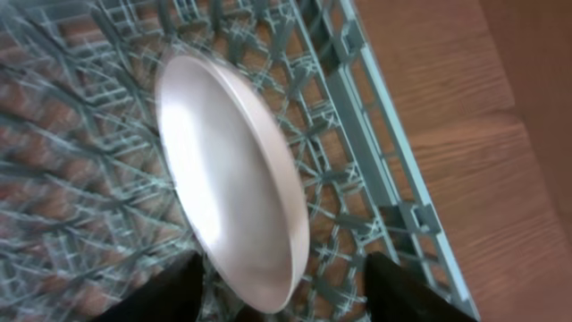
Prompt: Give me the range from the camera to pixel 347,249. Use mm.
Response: 339 mm

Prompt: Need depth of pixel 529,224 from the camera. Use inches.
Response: 16.1 in

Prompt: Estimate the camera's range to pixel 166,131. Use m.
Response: 0.255 m

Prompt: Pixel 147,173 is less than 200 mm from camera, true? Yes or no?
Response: no

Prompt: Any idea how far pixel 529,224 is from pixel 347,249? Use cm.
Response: 28.5 cm

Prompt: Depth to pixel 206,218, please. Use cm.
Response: 28.1 cm

